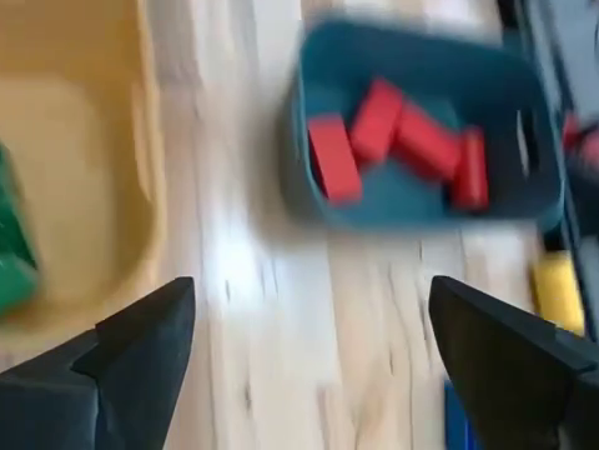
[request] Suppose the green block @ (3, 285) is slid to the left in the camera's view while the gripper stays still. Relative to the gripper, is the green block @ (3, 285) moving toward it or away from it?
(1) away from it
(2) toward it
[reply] (1) away from it
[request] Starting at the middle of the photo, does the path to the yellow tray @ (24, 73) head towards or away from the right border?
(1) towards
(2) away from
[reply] (2) away from
